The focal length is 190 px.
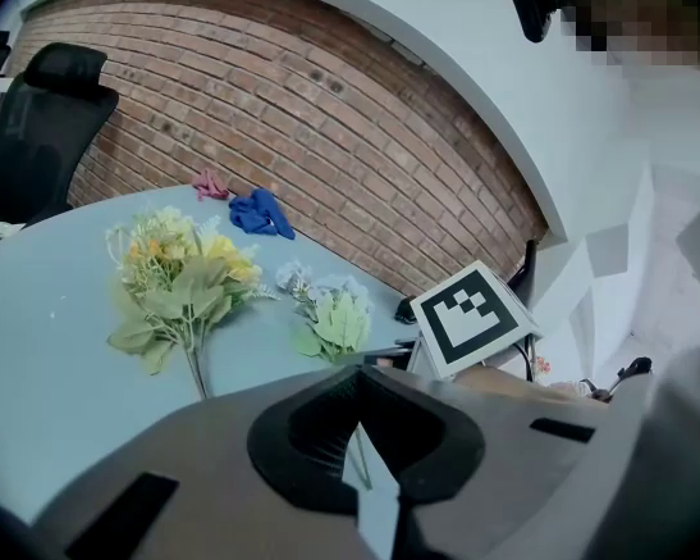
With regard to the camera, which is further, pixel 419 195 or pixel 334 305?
pixel 419 195

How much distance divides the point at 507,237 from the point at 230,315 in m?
0.98

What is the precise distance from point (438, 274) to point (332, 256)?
43.5 cm

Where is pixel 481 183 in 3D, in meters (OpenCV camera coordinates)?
(0.482, -0.350, 0.573)

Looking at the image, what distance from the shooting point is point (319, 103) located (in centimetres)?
43.3

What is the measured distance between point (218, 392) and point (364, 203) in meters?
0.59

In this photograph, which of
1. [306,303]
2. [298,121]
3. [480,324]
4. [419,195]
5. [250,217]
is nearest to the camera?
[480,324]

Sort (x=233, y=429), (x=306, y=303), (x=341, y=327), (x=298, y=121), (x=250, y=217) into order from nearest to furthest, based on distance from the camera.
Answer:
(x=233, y=429) < (x=341, y=327) < (x=306, y=303) < (x=250, y=217) < (x=298, y=121)

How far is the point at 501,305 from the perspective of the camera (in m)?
0.10

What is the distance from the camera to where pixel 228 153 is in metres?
0.47

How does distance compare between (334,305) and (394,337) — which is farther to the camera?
(394,337)

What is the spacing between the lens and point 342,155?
0.51 meters

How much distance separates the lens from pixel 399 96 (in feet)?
1.42

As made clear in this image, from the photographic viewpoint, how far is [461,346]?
108 millimetres

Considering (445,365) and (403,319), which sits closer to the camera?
(445,365)

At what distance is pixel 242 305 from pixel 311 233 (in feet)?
1.37

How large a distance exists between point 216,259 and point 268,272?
18.8 centimetres

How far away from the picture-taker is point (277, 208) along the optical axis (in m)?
0.49

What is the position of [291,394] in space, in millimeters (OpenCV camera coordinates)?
(-25, 49, 75)

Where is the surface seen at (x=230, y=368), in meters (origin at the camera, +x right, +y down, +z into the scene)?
(-0.123, 0.092, 0.174)

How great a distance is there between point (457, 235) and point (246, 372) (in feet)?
2.48

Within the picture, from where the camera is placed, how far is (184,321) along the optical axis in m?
0.14

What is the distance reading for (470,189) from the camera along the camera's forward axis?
582 millimetres
